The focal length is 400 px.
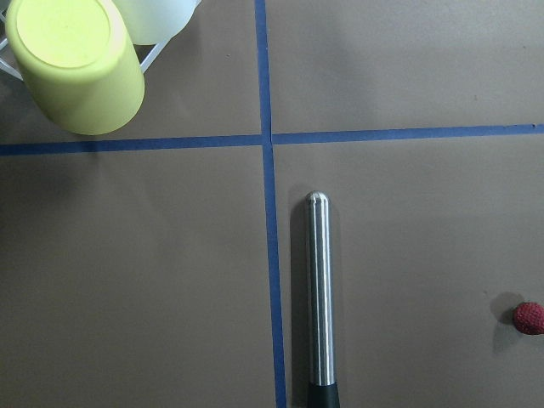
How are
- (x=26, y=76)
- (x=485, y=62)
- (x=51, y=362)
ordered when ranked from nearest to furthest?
(x=26, y=76), (x=51, y=362), (x=485, y=62)

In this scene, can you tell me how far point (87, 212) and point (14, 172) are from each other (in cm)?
7.2

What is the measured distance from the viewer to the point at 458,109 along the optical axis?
37.9 cm

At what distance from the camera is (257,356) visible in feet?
1.202

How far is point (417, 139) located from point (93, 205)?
1.002 feet

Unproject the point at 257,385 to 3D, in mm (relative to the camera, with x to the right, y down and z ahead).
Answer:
(-14, 166, 367)

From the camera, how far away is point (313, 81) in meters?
0.367

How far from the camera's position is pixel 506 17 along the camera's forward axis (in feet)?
1.252

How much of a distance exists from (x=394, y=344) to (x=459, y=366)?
6.9cm

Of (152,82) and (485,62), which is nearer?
(152,82)

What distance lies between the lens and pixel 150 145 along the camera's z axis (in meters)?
0.356

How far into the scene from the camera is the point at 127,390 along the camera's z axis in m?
0.356

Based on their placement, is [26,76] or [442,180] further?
[442,180]

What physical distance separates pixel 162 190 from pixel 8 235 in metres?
0.139

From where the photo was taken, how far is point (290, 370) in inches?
14.53

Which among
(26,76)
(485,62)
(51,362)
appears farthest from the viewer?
(485,62)

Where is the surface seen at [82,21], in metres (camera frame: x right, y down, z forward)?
(-0.097, -0.094, 0.200)

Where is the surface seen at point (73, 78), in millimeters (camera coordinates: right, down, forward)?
(-102, -65, 201)

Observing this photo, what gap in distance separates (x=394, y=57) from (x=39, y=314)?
1.312 feet

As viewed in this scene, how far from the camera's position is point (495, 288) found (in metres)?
0.385

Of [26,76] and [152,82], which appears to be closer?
[26,76]

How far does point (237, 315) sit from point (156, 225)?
11.1cm

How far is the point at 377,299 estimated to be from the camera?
0.375 metres
